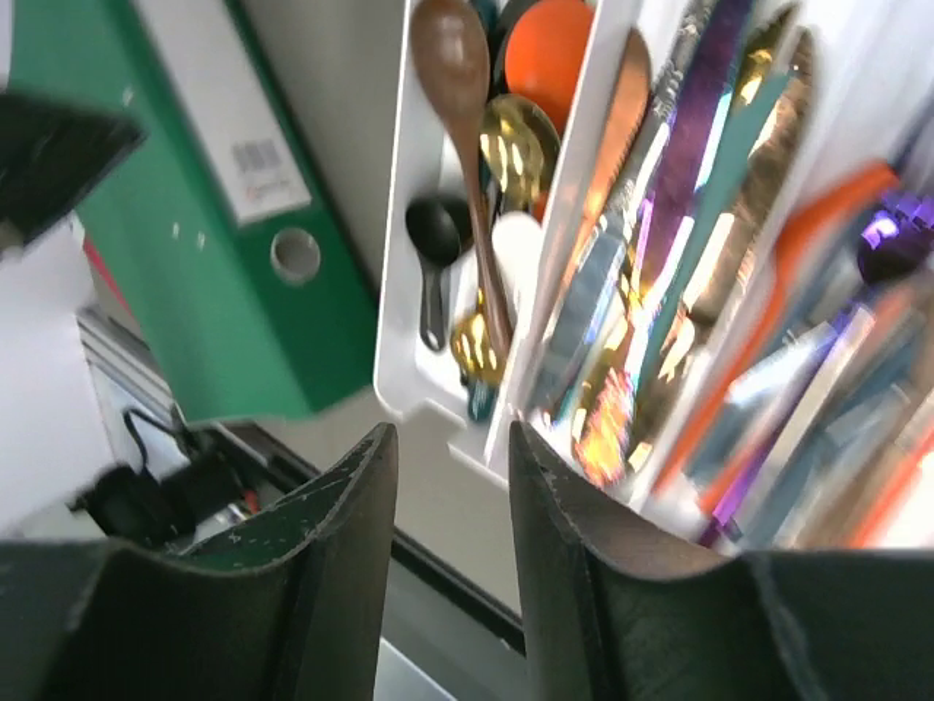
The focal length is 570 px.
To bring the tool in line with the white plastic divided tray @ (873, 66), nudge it right.
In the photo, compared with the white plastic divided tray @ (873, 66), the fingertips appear lower.
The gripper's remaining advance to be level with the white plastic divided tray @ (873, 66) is 11.0 centimeters.
